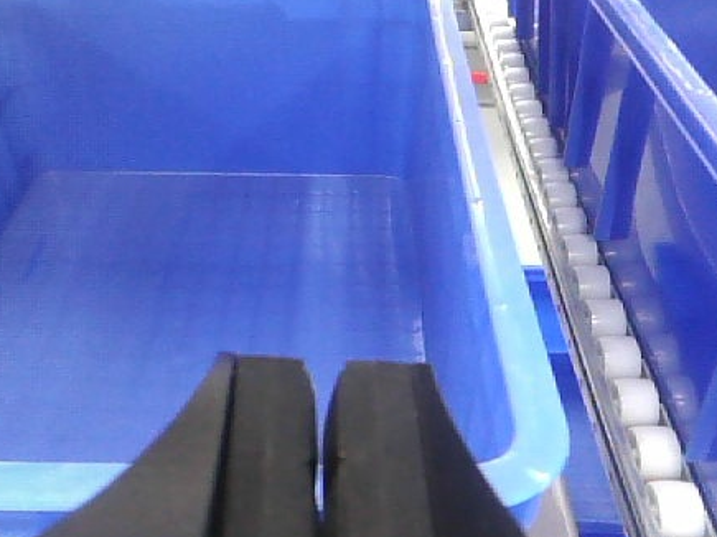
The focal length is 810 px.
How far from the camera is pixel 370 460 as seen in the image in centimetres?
9.6

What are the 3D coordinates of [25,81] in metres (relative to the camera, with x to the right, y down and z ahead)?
(-0.239, -0.134, 0.566)

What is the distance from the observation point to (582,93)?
609 mm

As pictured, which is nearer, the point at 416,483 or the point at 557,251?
the point at 416,483

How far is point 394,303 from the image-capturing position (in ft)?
1.704

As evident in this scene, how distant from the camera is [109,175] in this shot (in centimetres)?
62.1

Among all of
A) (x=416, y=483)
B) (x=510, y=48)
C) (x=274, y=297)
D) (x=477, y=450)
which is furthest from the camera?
(x=510, y=48)

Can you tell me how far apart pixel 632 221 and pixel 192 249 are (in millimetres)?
292

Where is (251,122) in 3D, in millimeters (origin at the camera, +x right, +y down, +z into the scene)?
(-81, -110, 605)

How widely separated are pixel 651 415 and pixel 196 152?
14.33 inches

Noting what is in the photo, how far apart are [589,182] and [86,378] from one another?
396mm

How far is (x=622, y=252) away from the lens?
1.834 feet

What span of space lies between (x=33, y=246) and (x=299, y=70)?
0.740ft

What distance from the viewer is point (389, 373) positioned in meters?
0.118

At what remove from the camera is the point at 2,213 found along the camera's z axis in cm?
55.9

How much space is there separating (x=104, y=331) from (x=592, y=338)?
307 millimetres

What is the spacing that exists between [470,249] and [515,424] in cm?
10.2

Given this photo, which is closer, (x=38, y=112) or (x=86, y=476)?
(x=86, y=476)

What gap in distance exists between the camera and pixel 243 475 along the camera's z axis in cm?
9.4

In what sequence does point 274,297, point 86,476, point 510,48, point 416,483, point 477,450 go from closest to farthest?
point 416,483 < point 86,476 < point 477,450 < point 274,297 < point 510,48

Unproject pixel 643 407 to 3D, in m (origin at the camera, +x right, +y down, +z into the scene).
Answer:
(0.162, 0.079, 0.484)

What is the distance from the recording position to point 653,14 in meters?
0.616

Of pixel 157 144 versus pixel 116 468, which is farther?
pixel 157 144
